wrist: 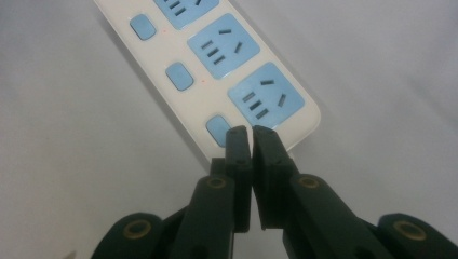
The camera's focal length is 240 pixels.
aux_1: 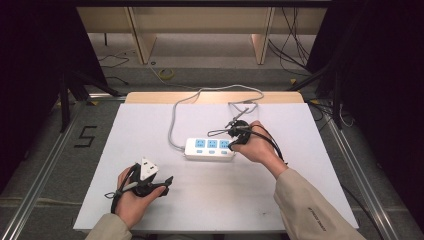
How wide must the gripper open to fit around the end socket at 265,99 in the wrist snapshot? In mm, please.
34 millimetres

